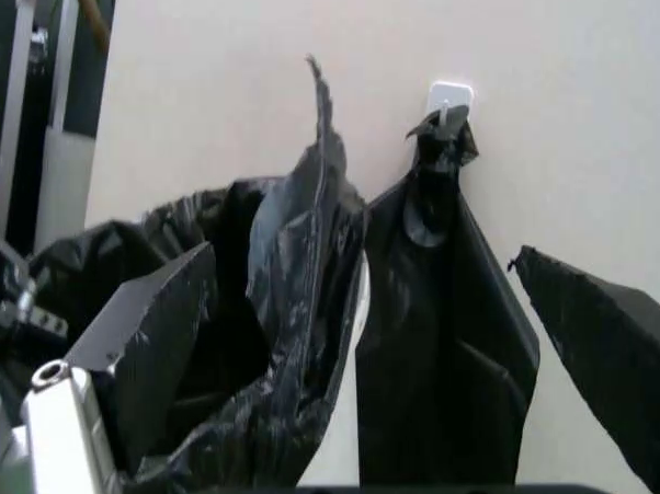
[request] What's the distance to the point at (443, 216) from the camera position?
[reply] about 40.0 cm
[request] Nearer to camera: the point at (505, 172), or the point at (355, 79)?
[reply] the point at (505, 172)
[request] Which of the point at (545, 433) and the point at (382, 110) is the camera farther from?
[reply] the point at (382, 110)
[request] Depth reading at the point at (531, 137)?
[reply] about 38.7 cm
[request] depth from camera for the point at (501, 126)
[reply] about 39.9 cm
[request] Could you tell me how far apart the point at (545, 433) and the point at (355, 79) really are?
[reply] about 37.8 cm
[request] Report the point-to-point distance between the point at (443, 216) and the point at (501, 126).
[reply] about 10.0 cm
